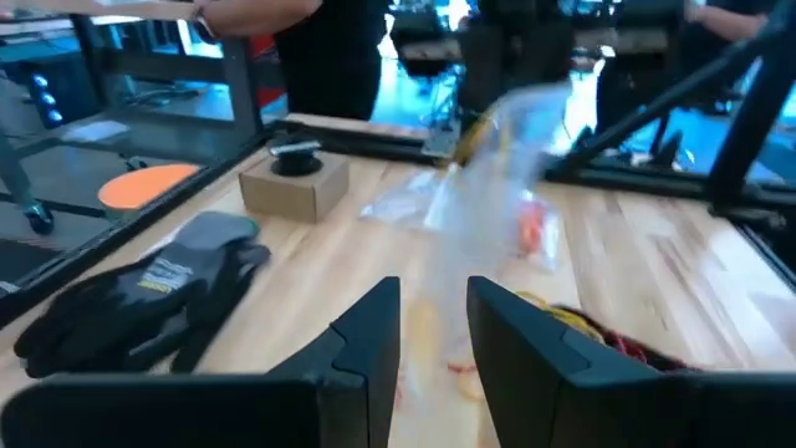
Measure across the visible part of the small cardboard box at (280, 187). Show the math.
True size ≈ 13.7 cm
Edge pixels: (241, 187), (347, 187)
Apparent size = 347 - 241 = 106 px
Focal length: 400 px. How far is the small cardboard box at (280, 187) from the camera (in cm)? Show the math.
Depth = focal length · true size / apparent size = 400 · 13.7 / 106 = 51.7 cm
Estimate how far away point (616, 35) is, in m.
0.243
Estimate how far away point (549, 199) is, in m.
0.586
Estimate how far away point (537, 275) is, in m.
0.434
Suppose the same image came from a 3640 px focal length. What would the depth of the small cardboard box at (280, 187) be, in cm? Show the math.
Depth = focal length · true size / apparent size = 3640 · 13.7 / 106 = 470.5 cm
